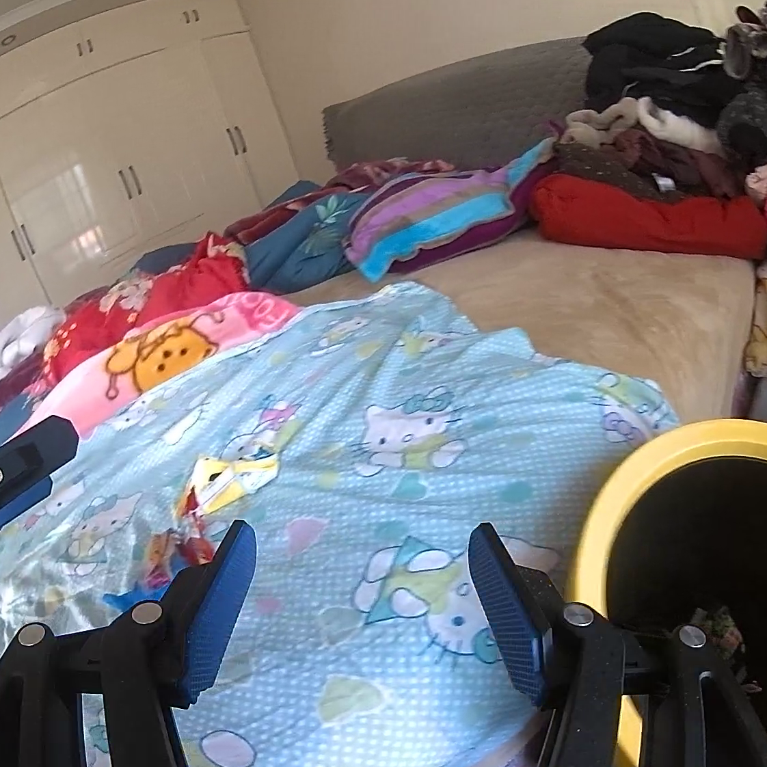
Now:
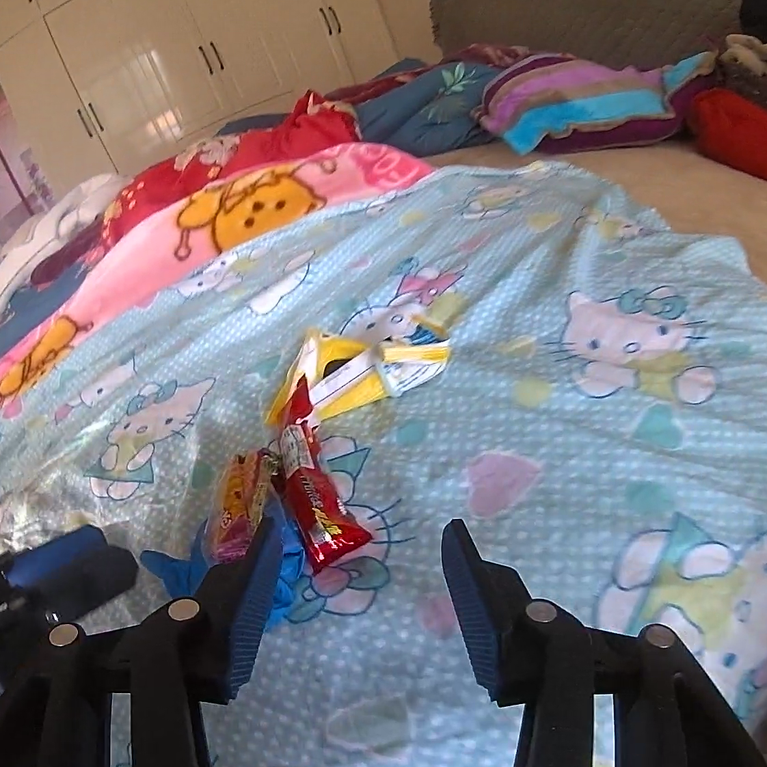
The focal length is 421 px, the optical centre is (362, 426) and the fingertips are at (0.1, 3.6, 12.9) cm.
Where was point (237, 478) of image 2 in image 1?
[155, 546]
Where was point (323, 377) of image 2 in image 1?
[207, 485]
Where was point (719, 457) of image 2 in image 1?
[453, 498]
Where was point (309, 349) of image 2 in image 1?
[197, 468]
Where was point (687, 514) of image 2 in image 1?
[416, 536]
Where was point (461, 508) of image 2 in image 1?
[282, 552]
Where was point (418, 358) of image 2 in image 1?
[258, 468]
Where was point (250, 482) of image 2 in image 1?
[163, 547]
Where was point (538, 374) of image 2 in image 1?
[334, 468]
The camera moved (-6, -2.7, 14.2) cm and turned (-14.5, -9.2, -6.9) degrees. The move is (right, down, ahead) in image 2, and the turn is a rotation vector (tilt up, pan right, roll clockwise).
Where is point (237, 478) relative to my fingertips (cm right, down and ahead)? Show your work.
Same point in image 1: (155, 546)
Lens distortion: too large to triangulate
Depth ≈ 18.6 cm
Right of the camera ≈ -5.7 cm
Down from the camera ≈ 2.4 cm
Offset = (right, down, depth) - fingertips = (-5.7, 2.4, 18.6) - (0.1, 3.6, 12.9) = (-5.8, -1.2, 5.7) cm
Would the fingertips close on that exact spot? no
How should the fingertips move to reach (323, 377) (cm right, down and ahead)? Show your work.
Same point in image 1: (207, 485)
Lens distortion: too large to triangulate
Depth ≈ 25.4 cm
Right of the camera = (x - centre x) × depth / focal length = (323 - 362) × 25.4 / 421 = -2.4 cm
Down from the camera = (y - centre y) × depth / focal length = (377 - 426) × 25.4 / 421 = -3.0 cm
Offset = (right, down, depth) - fingertips = (-2.4, -3.0, 25.4) - (0.1, 3.6, 12.9) = (-2.5, -6.6, 12.5) cm
Would the fingertips close on that exact spot? no
